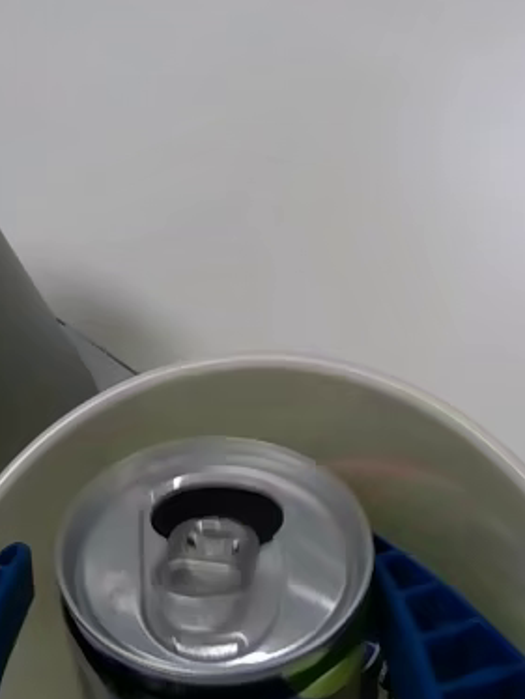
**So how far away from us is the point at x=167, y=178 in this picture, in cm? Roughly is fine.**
about 59 centimetres

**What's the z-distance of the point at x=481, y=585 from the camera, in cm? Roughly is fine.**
about 26 centimetres

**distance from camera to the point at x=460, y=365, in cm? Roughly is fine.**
about 47 centimetres

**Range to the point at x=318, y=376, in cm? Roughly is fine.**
about 24 centimetres

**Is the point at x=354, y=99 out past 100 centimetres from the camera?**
no

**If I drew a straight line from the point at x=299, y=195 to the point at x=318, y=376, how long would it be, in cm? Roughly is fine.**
about 34 centimetres

